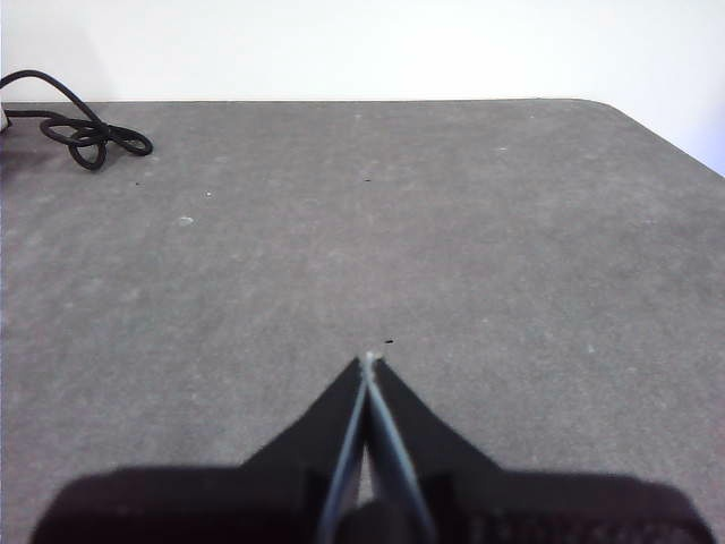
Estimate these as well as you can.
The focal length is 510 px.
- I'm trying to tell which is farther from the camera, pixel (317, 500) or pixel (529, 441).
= pixel (529, 441)
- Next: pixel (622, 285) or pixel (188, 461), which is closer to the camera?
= pixel (188, 461)
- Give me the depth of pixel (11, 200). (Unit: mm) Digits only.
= 466
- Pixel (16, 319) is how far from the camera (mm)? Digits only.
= 329
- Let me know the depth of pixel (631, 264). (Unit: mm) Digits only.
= 404
